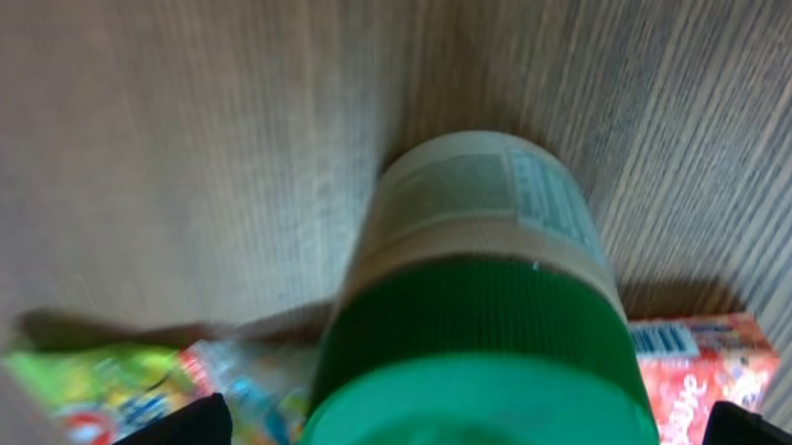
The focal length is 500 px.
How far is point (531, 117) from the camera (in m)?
0.137
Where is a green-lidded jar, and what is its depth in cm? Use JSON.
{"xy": [479, 407], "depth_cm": 7.8}
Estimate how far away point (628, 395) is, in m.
0.077
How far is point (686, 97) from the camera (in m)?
0.134
